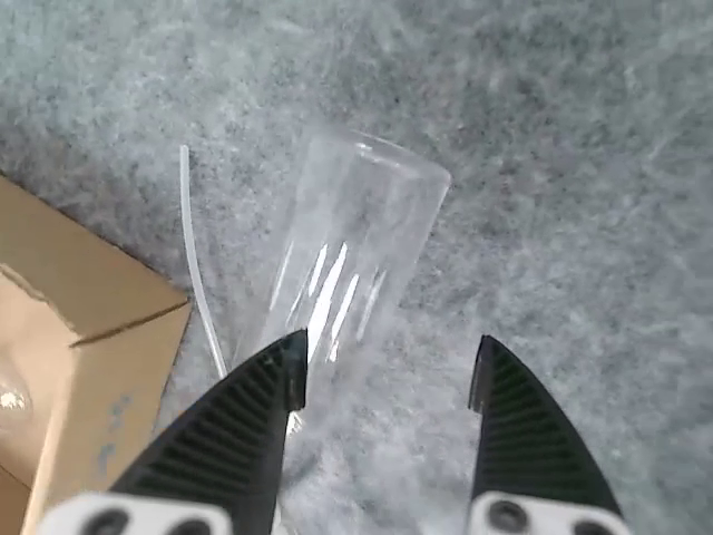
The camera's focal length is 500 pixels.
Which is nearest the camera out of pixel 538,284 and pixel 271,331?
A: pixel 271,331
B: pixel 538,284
B

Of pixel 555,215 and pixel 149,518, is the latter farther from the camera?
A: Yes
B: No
B

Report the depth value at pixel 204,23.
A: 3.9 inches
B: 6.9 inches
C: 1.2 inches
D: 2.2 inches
B

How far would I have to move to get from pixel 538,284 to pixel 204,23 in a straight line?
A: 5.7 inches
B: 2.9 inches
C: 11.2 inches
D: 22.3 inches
A

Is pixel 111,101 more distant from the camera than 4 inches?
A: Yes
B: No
A

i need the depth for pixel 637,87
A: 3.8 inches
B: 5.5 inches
B

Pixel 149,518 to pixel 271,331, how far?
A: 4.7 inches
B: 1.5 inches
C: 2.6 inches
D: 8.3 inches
A

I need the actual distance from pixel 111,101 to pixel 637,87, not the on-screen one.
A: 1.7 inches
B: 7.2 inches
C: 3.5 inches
B

